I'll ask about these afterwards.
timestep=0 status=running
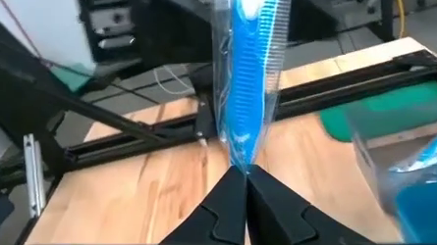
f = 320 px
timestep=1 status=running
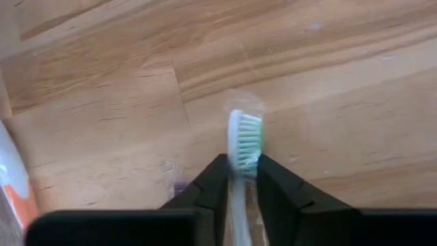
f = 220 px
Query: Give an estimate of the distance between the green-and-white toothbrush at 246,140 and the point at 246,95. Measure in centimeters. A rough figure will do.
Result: 2 centimetres.
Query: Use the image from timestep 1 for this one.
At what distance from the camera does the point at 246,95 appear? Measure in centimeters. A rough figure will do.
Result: 11 centimetres.
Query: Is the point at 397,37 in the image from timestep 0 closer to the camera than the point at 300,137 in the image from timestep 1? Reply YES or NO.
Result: NO.
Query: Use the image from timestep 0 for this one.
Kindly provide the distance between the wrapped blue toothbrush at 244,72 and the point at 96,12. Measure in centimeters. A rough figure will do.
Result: 12 centimetres.
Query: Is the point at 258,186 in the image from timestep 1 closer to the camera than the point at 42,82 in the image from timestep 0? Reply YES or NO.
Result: YES.
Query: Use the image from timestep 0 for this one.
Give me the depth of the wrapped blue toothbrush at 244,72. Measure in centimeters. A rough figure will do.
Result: 10 centimetres.
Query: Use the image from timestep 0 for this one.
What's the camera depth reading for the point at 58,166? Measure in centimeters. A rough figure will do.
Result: 65 centimetres.
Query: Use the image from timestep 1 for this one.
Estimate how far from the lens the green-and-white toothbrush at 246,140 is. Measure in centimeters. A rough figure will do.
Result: 10 centimetres.
